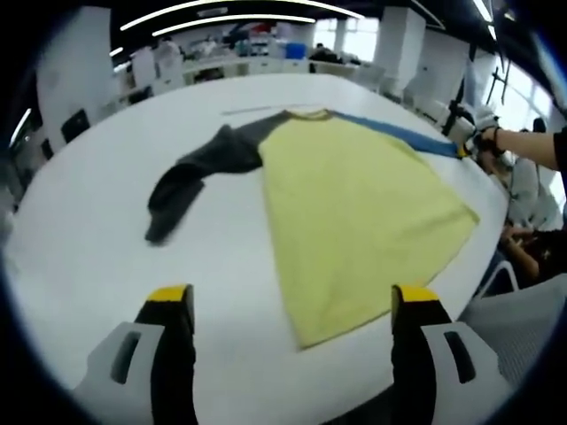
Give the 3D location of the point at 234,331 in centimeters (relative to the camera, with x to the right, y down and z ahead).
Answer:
(-4.7, 10.3, 12.8)

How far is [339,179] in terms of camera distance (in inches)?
10.15

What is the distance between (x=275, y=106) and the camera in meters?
0.45

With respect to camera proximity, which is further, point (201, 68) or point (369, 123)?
point (201, 68)

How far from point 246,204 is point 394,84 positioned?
409.4cm

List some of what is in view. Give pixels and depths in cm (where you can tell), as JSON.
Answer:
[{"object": "soft yellow shirt", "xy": [354, 212], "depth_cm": 21.9}, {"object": "white table", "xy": [80, 221]}]

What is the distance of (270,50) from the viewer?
7.113ft

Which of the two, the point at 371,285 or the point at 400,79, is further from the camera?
the point at 400,79

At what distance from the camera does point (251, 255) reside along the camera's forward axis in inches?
7.02

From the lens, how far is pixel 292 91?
0.58m

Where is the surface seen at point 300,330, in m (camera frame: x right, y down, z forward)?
(0.009, 0.102, 0.133)

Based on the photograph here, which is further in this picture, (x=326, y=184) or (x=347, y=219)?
(x=326, y=184)

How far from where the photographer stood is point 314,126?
37.0 centimetres

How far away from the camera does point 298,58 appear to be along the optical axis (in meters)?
1.96

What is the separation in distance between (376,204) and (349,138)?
172 mm

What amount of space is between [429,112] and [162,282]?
464.0 centimetres

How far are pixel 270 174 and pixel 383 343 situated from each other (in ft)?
0.78

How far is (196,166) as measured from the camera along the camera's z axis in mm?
241
